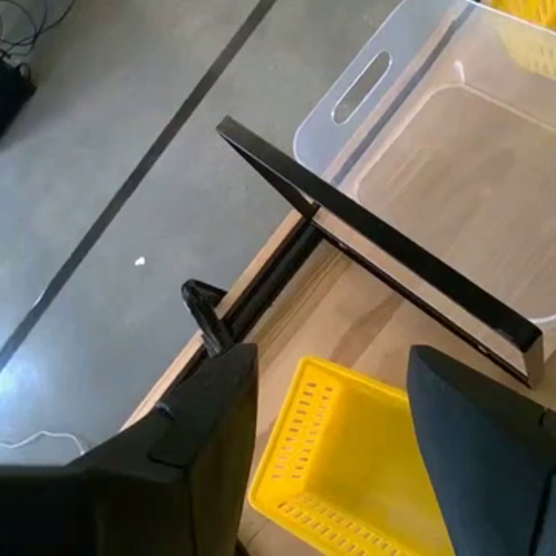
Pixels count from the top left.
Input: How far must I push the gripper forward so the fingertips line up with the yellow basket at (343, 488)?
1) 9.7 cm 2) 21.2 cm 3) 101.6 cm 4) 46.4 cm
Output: 2)
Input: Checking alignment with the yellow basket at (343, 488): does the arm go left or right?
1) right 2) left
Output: 1)
